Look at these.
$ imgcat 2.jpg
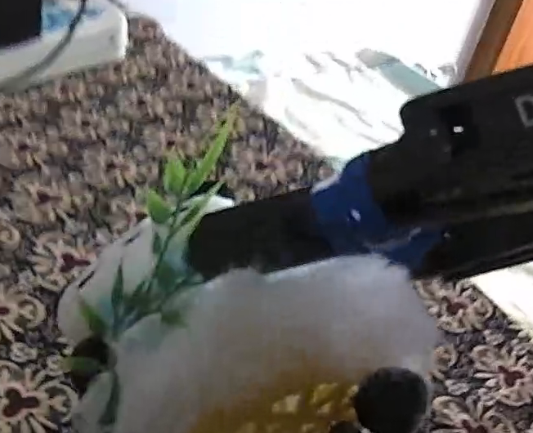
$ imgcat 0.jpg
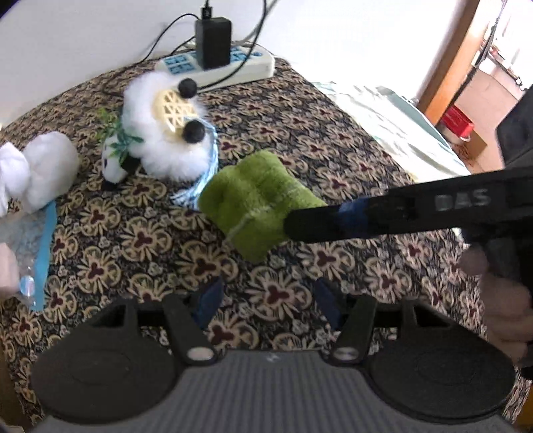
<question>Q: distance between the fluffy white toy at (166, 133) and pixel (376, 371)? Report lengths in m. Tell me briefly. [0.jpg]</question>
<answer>That's roughly 0.189 metres.</answer>
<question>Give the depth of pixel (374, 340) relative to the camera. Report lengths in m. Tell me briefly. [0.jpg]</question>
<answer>Depth: 0.152 metres.</answer>
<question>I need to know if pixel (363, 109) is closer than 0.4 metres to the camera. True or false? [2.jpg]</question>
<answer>False.</answer>
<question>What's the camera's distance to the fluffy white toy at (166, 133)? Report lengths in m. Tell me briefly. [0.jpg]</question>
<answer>Estimated at 0.166 metres.</answer>
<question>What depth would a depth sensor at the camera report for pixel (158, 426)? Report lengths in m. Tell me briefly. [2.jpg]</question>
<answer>About 0.118 metres from the camera.</answer>
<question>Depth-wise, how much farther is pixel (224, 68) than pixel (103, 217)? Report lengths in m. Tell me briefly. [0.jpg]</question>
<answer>Roughly 0.098 metres farther from the camera.</answer>
